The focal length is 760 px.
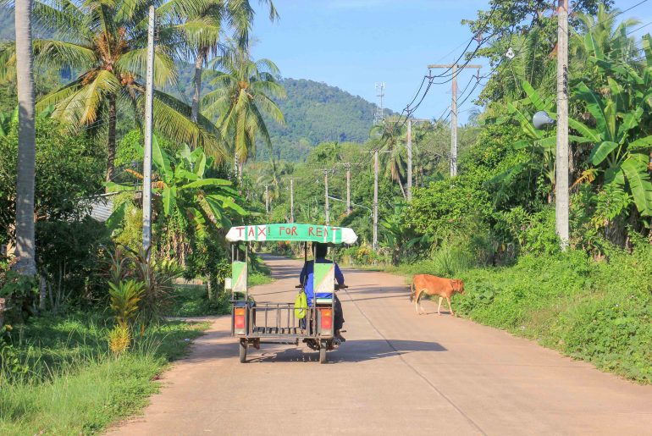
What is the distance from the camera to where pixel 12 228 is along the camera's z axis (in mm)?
18375

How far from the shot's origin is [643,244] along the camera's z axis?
18000 mm

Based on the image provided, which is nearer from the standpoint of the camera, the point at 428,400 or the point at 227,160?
the point at 428,400

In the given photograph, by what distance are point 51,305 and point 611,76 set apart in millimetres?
16722

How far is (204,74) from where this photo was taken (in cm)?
4403

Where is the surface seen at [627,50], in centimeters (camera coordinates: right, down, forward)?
(950, -528, 2381)

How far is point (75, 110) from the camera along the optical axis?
23.9 metres

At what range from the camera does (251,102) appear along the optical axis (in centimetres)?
4391

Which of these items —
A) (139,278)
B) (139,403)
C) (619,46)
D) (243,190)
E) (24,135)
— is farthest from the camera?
(243,190)

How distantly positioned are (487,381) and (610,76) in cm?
1435

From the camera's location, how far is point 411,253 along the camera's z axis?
4834cm

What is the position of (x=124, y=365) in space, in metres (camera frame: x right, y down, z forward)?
(-2.96, 2.16, 11.11)

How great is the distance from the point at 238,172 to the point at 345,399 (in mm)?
31651

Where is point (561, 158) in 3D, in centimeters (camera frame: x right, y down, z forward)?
(574, -144, 1841)

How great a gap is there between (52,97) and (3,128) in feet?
18.8

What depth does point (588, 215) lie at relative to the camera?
22.1m

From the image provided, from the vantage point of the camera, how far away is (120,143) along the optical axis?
32750 mm

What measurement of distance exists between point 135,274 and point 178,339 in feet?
8.50

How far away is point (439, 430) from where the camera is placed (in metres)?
7.88

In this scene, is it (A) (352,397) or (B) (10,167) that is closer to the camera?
(A) (352,397)

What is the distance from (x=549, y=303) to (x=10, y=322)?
11.2 meters

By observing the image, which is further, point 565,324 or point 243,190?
point 243,190

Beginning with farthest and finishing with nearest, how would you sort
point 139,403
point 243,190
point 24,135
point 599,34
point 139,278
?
point 243,190 → point 599,34 → point 139,278 → point 24,135 → point 139,403
